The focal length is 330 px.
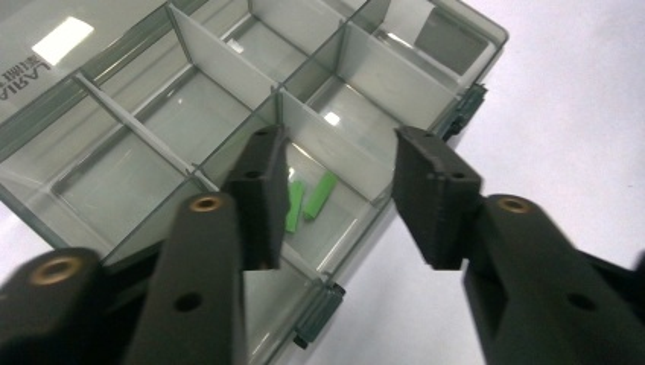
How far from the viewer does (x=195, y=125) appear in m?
0.17

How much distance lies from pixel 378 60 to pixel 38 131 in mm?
151

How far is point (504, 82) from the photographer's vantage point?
0.20 meters

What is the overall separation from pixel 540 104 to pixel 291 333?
19.7 centimetres

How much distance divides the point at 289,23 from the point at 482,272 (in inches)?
6.36

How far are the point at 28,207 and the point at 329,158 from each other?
11.9 centimetres

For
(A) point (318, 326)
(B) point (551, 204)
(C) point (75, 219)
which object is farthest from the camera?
(B) point (551, 204)

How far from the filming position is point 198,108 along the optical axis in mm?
175

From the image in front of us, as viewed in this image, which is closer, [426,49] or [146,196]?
[146,196]

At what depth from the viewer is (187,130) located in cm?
17.1

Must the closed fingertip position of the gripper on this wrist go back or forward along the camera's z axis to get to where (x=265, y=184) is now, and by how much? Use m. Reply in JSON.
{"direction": "back", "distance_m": 0.026}

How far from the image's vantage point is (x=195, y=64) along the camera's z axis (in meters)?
0.18

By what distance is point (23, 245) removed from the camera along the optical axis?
0.15 metres

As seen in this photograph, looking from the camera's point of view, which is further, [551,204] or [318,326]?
[551,204]

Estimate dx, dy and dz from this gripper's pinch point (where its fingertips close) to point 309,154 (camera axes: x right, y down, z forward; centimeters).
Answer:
(-1.1, -1.0, 6.4)

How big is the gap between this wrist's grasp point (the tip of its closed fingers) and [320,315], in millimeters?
56

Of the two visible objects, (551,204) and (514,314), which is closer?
(514,314)

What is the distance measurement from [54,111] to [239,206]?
109 millimetres

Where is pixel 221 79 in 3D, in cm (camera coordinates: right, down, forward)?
(-5.3, -5.4, 17.1)

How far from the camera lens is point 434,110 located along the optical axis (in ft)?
0.52

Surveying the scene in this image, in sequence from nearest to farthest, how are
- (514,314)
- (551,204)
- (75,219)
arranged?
(514,314) → (75,219) → (551,204)

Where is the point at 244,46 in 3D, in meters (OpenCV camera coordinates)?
(-0.045, -0.079, 0.190)

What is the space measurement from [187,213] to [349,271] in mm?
100

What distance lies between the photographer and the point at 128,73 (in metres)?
0.17

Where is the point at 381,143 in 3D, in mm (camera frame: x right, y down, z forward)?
(32, -21, 180)

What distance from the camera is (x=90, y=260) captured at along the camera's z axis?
6.0cm

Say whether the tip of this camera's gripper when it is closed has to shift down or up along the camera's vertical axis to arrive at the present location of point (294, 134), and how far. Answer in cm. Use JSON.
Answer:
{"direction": "up", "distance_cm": 1.9}
